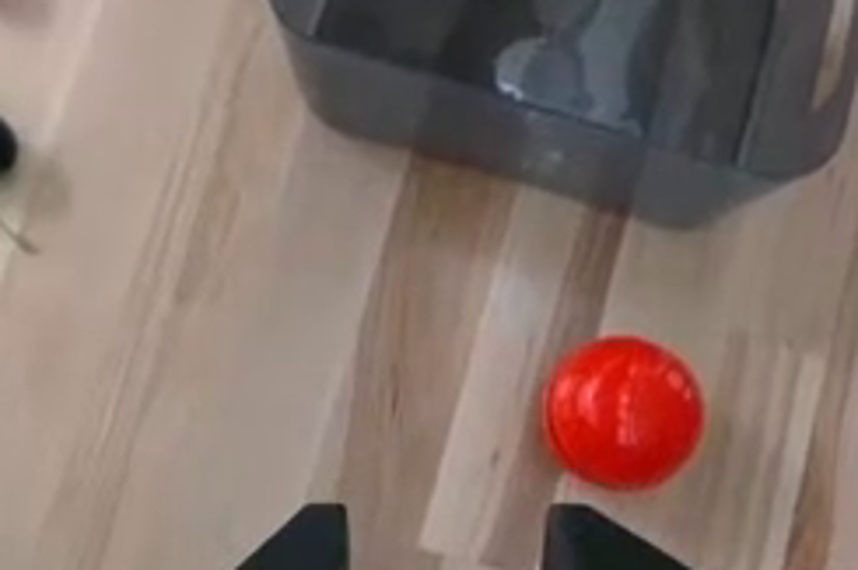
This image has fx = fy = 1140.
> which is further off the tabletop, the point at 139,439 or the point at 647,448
point at 647,448
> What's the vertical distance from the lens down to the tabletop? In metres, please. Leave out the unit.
0.421
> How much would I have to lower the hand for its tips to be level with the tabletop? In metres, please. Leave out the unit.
0.310
